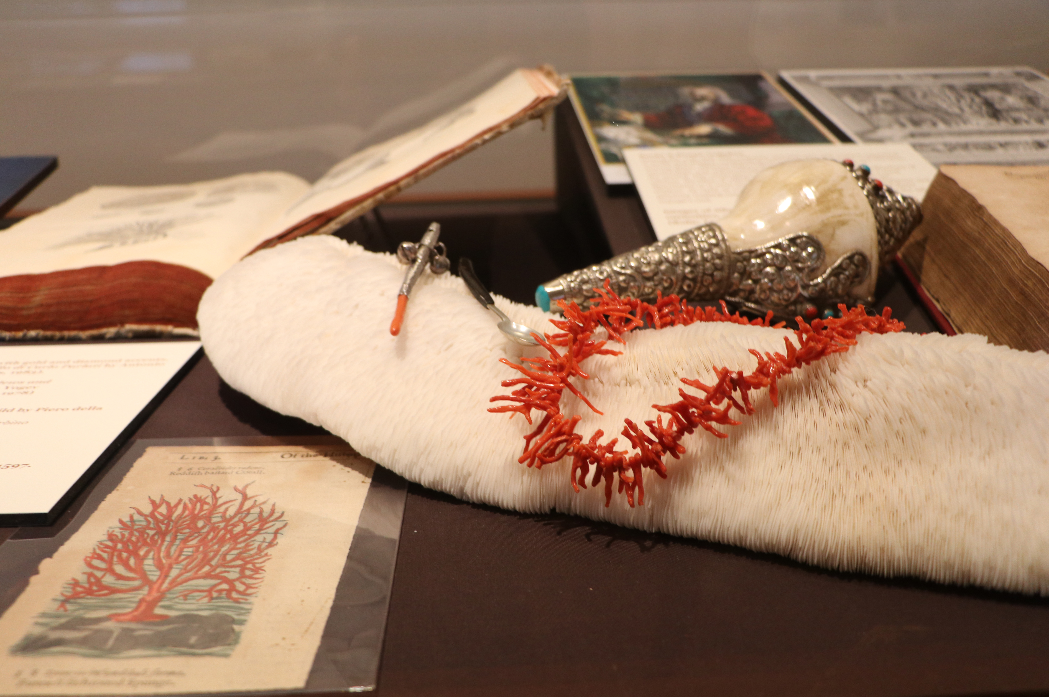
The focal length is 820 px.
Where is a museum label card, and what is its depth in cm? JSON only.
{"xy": [732, 168], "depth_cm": 47.4}
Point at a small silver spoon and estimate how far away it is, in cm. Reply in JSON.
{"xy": [490, 304], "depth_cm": 32.3}
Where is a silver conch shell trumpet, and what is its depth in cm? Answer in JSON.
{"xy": [763, 263], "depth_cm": 34.4}
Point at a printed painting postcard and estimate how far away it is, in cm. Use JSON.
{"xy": [684, 114], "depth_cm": 55.5}
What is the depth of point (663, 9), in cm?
61.2
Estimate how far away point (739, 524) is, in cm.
26.4
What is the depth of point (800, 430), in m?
0.262
